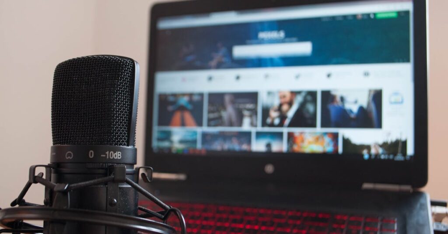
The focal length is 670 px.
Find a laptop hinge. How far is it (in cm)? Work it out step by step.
Position in the image: (387, 187)
Opposite edges: (362, 186), (411, 188)
Span in pixels = √((411 - 362)² + (188 - 186)²) = 49 px
True span ≈ 5.7 cm
Depth = focal length · true span / span in pixels = 670 · 5.7 / 49 = 77.9 cm
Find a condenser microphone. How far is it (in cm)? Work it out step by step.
Position in the image: (94, 132)
Opposite edges: (90, 232), (98, 55)
Span in pixels = √((98 - 90)² + (232 - 55)²) = 177 px
True span ≈ 12.4 cm
Depth = focal length · true span / span in pixels = 670 · 12.4 / 177 = 46.9 cm
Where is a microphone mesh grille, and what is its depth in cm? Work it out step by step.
Position in the image: (92, 101)
Opposite edges: (75, 144), (110, 55)
Span in pixels = √((110 - 75)² + (144 - 55)²) = 96 px
True span ≈ 6.7 cm
Depth = focal length · true span / span in pixels = 670 · 6.7 / 96 = 46.8 cm
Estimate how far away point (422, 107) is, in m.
0.738
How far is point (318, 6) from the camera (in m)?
0.800
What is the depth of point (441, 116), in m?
0.841
